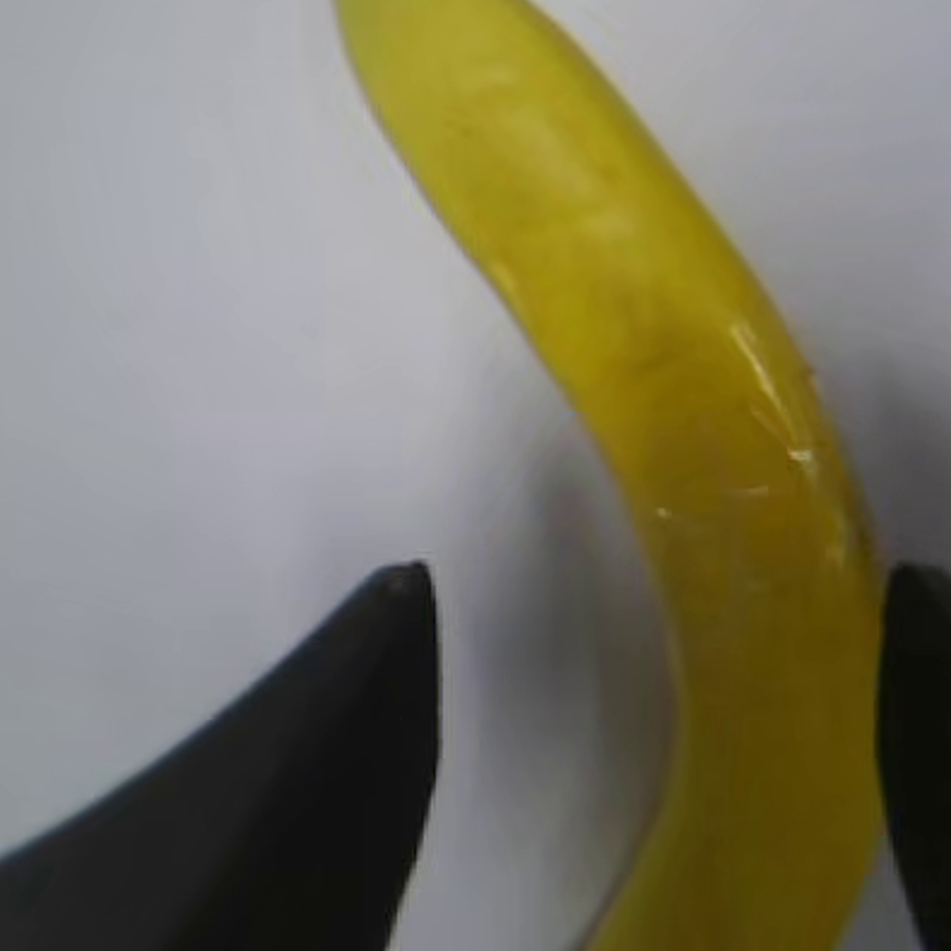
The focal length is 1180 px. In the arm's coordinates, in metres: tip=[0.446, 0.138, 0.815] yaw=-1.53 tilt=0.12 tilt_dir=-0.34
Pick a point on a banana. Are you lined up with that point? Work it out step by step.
Banana: at (634, 350)
Going straight down, the gripper lands at: (653, 586)
Error right in the picture ≈ -0.002 m
Error up in the picture ≈ 0.027 m
Picture right, in the arm's axes = (cos(yaw), sin(yaw)) = (cos(-1.53), sin(-1.53)) = (0.041, -0.999)
Picture up, in the arm's axes = (-sin(yaw), cos(yaw)) = (0.999, 0.041)
Move = error right × picture right + error up × picture up = -0.002 × (0.041, -0.999) + 0.027 × (0.999, 0.041) = (0.027, 0.003) m
New position = tip + move = (0.446, 0.138) + (0.027, 0.003) = (0.473, 0.141) m
Distance to move = √(0.027² + 0.003²) = 0.027 m
Lined up (within 0.02 m)? 0.027 ≥ 0.02, so no
